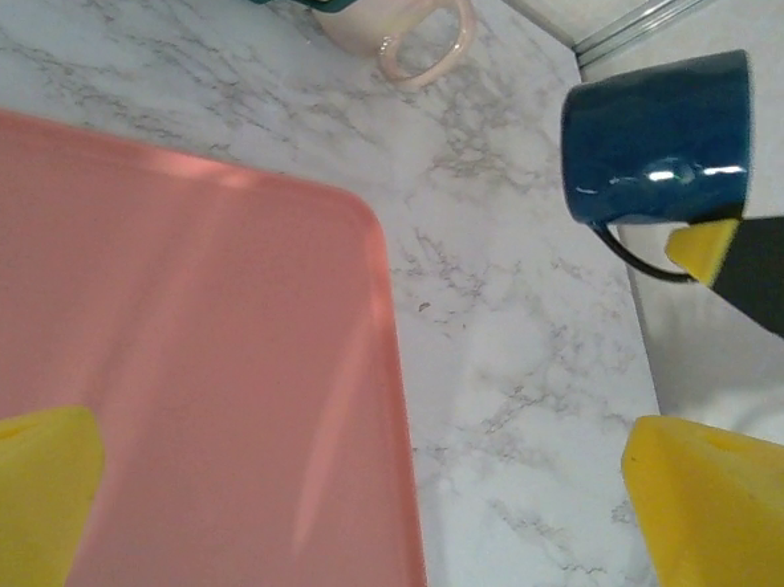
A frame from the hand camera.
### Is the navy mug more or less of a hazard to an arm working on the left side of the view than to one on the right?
less

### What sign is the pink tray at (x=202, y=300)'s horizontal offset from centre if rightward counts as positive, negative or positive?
negative

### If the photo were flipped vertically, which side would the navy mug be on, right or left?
right

